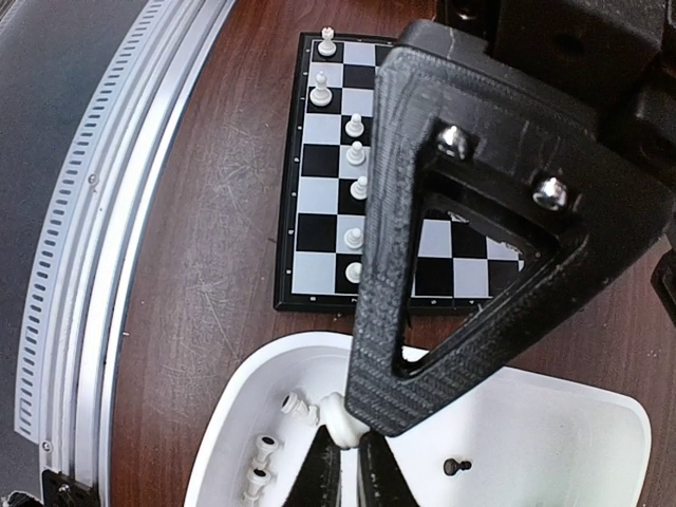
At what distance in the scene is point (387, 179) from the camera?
0.222 feet

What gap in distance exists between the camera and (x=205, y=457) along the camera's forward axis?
0.183m

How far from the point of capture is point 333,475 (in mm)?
71

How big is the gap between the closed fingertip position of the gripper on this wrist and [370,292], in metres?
0.050

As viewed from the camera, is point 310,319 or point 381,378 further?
point 310,319

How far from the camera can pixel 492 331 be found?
6.5cm

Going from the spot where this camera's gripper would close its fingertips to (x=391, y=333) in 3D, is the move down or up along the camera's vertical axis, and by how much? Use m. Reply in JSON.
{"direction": "up", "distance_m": 0.037}

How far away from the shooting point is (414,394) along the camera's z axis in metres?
0.072

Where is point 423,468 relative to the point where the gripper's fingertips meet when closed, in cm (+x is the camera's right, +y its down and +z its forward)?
(6.5, 12.8, 16.7)

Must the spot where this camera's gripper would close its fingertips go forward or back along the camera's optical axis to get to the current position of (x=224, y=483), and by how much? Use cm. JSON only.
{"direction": "forward", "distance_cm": 12.1}

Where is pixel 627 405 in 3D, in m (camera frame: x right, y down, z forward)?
(0.225, 0.122, 0.203)

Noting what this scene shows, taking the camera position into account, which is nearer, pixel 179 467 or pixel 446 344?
pixel 446 344

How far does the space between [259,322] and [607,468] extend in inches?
13.60

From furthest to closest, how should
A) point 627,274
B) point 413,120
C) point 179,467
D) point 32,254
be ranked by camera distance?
1. point 627,274
2. point 32,254
3. point 179,467
4. point 413,120

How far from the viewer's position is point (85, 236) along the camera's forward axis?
28.1 cm

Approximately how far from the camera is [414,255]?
7.2cm

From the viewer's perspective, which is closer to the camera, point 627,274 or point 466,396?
point 466,396

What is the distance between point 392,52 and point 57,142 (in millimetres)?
410

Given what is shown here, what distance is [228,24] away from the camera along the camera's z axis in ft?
1.125

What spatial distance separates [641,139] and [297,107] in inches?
11.69

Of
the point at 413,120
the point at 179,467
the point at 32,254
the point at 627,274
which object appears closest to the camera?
the point at 413,120

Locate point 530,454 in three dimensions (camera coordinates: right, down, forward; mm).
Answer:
(174, 189, 264)

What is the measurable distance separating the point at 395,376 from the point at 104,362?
0.304m

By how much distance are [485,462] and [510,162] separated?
30.2 cm

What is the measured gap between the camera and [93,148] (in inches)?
11.75

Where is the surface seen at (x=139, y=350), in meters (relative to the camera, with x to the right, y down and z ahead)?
(-0.175, 0.085, 0.267)

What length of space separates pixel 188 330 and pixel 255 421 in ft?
0.305
